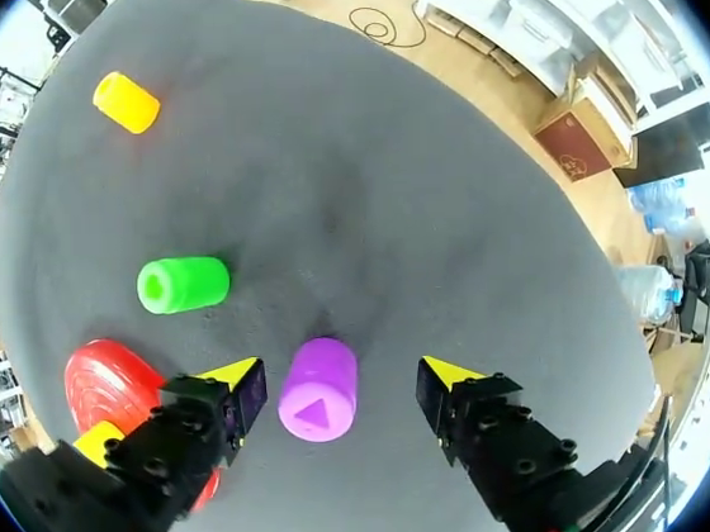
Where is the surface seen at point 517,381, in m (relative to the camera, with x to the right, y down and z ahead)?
(0.115, 0.082, 0.151)

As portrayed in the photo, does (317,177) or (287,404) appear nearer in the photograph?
(287,404)

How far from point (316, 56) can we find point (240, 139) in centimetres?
8.0

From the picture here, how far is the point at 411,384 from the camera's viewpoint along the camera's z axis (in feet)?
0.488

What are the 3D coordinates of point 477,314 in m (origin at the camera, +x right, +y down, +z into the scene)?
(0.074, 0.029, 0.149)

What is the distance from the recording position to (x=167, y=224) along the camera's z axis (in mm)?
143

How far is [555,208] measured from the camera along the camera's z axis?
0.486 feet

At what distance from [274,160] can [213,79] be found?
0.094 metres

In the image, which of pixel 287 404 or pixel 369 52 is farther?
pixel 369 52

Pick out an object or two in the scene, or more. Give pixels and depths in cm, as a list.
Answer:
- green cylinder [181, 285]: 10.3 cm
- upright purple plastic cylinder [318, 397]: 9.9 cm

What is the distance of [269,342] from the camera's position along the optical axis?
0.146m

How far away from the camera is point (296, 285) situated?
14.6cm

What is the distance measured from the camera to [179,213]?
143 millimetres

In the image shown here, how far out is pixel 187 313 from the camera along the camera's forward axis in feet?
0.475

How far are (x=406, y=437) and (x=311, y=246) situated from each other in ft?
0.453

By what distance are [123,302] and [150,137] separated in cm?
12.6

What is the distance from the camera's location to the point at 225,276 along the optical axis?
0.141 metres
